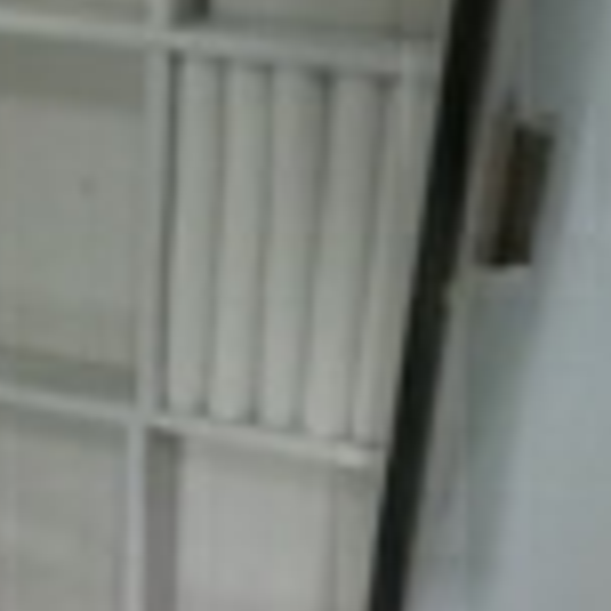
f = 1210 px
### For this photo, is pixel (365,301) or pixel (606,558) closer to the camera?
Looks like pixel (365,301).

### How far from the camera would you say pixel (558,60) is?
31.7 centimetres from the camera.

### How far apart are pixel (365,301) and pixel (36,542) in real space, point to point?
Around 11.3 centimetres, point to point.

